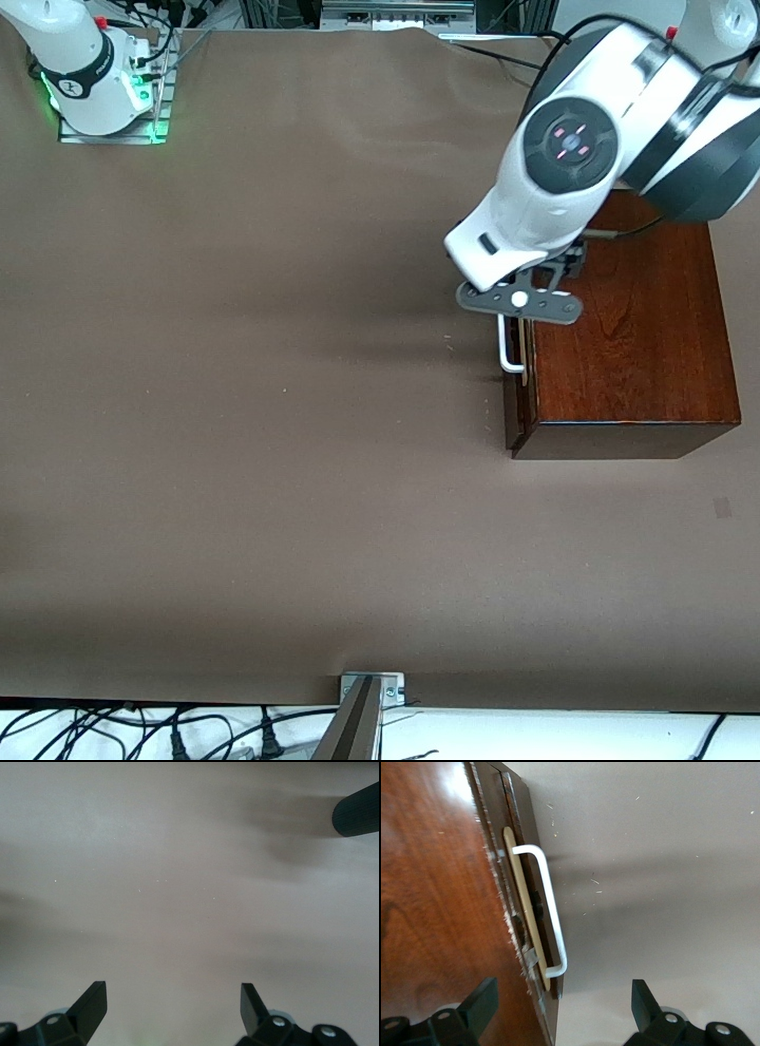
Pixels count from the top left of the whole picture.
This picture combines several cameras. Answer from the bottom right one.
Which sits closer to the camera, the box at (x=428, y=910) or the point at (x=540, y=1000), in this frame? The box at (x=428, y=910).
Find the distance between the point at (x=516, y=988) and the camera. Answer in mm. Around 235mm.
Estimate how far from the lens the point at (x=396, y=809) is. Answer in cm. Around 17.4cm.
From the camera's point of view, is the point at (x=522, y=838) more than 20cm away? Yes.
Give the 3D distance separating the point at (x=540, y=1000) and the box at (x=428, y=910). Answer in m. Around 0.145m.
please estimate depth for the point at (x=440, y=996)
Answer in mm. Around 239mm.
